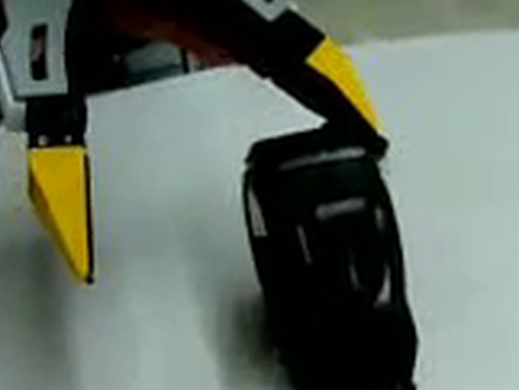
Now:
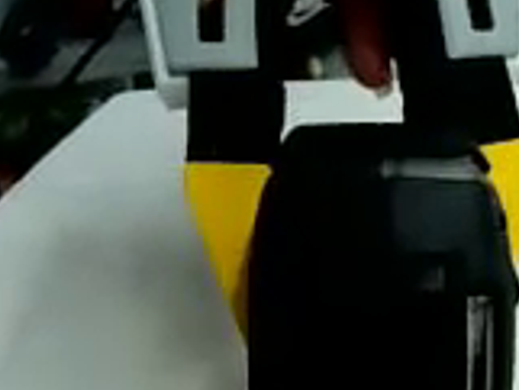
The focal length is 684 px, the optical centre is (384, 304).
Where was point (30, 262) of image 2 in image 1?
[16, 267]
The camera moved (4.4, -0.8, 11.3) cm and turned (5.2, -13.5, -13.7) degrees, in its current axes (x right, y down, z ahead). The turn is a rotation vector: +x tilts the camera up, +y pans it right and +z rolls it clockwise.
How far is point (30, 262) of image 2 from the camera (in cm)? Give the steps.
In image 1: (16, 267)
Lens distortion: too large to triangulate
Estimated depth ≈ 28.0 cm
